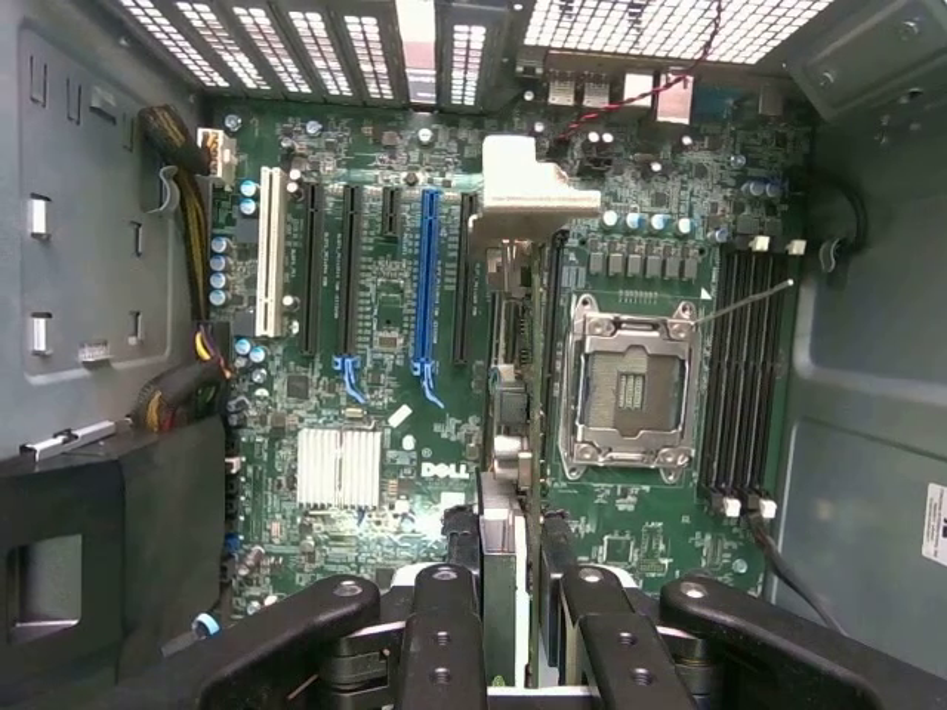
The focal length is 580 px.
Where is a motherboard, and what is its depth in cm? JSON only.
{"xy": [352, 295], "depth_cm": 30.4}
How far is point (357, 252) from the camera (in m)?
0.31
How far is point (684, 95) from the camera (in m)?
0.28
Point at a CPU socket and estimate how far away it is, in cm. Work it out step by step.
Position in the image: (629, 369)
Opposite edges: (624, 466), (633, 316)
Size in pixels = √((633 - 624)² + (466 - 316)²) = 150 px
True size ≈ 8.3 cm
Depth = focal length · true size / size in pixels = 580 · 8.3 / 150 = 32.1 cm
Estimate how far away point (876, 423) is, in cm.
26.5
